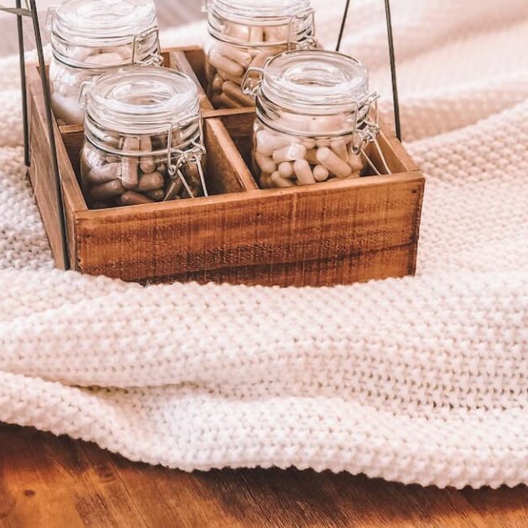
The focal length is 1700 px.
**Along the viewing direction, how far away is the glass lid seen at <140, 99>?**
approximately 952 millimetres

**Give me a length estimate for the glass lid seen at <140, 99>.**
approximately 65 millimetres

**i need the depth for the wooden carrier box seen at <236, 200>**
approximately 924 millimetres

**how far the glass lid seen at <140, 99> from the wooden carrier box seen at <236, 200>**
approximately 81 millimetres

